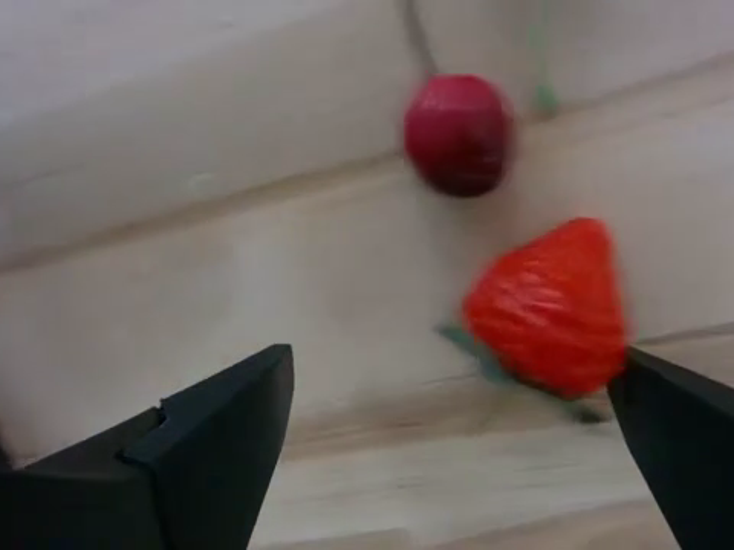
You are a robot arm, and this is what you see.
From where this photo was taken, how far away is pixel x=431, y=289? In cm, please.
11.5 cm, roughly.
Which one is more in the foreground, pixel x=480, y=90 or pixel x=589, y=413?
Going with pixel x=480, y=90.
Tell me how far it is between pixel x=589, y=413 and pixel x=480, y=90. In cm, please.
Just about 8.2 cm.
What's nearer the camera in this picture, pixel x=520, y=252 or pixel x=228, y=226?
Looks like pixel x=520, y=252.
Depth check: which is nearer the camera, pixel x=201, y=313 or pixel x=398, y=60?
The closer one is pixel x=398, y=60.
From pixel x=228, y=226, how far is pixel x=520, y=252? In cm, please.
6.8 cm
